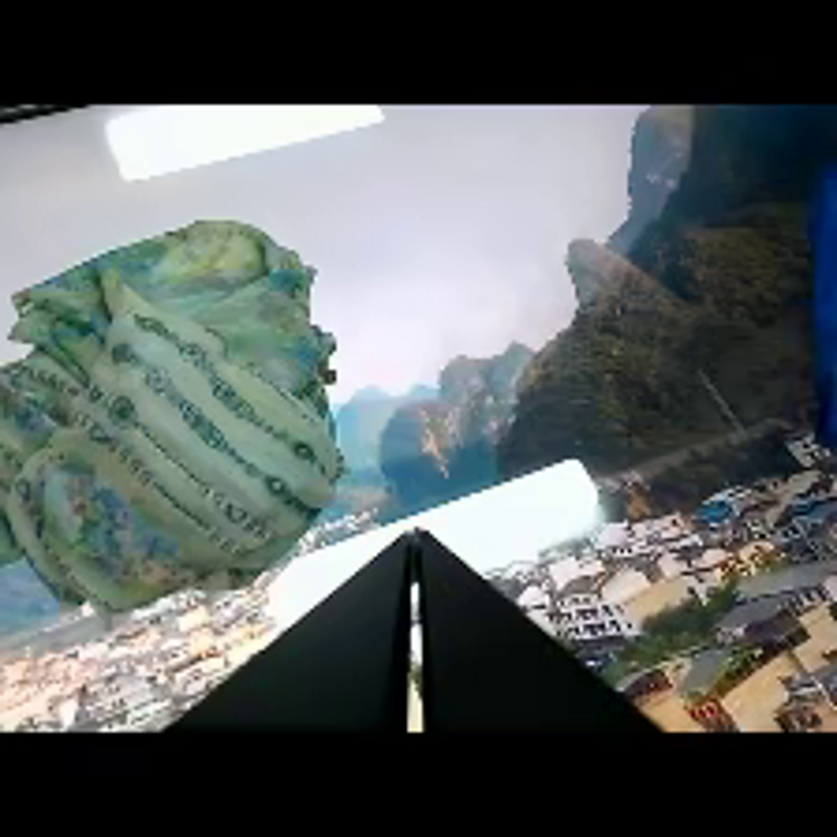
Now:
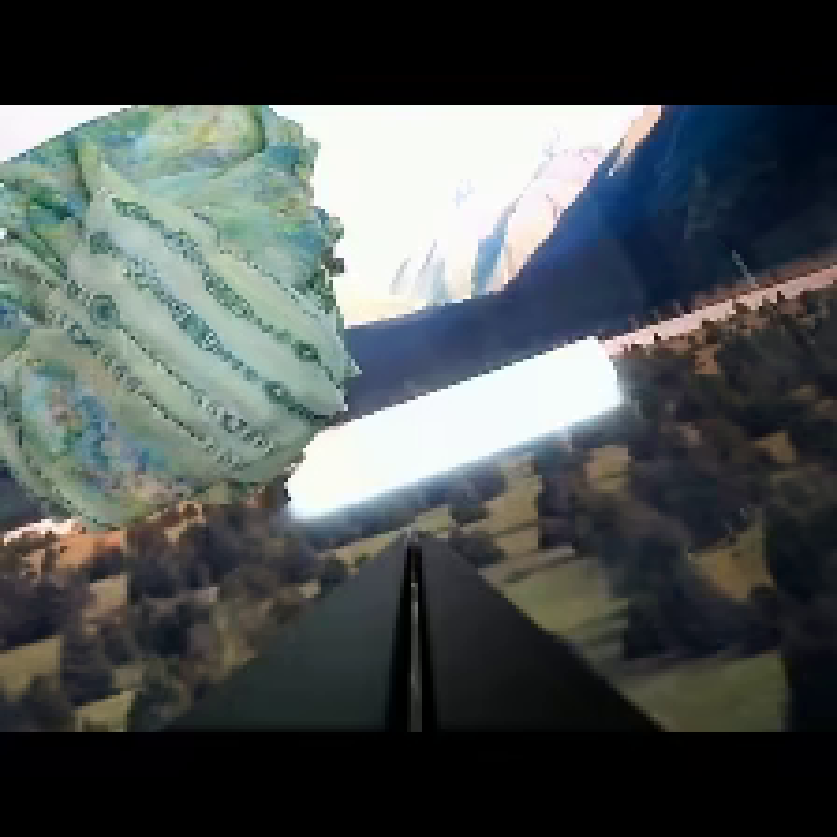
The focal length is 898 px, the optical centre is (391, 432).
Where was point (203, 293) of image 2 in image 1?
[211, 397]
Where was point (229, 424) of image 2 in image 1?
[232, 514]
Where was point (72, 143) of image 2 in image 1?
[95, 270]
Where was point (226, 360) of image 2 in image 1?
[230, 456]
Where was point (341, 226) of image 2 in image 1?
[334, 339]
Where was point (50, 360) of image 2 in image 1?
[72, 457]
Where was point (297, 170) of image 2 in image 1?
[295, 292]
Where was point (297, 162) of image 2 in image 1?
[296, 286]
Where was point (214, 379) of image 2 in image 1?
[219, 473]
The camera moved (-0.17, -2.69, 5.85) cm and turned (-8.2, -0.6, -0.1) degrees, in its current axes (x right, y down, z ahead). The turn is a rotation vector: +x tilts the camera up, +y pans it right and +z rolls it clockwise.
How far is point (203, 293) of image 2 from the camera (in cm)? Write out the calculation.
Same point in image 1: (211, 397)
Lens distortion: small
With the camera's turn undone = (211, 397) rotated by (8.2, 0.6, 0.1) degrees = (218, 267)
Disparity in y = 267 - 293 = -26 px
Pixels from centre = 267 - 432 = -165 px
Depth = (focal length * move down - pixels from centre * move ahead) / disparity = (898 * (-2.69) - (-165) * 5.85) / (-26) = (-2415.62 - (-965.25)) / (-26) = -1450.37 / (-26) = 55.8 cm
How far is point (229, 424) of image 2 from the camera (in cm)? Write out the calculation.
Same point in image 1: (232, 514)
Lens distortion: small
With the camera's turn undone = (232, 514) rotated by (8.2, 0.6, 0.1) degrees = (242, 385)
Disparity in y = 385 - 424 = -39 px
Pixels from centre = 385 - 432 = -47 px
Depth = (focal length * move down - pixels from centre * move ahead) / disparity = (898 * (-2.69) - (-47) * 5.85) / (-39) = (-2415.62 - (-274.95)) / (-39) = -2140.67 / (-39) = 54.9 cm
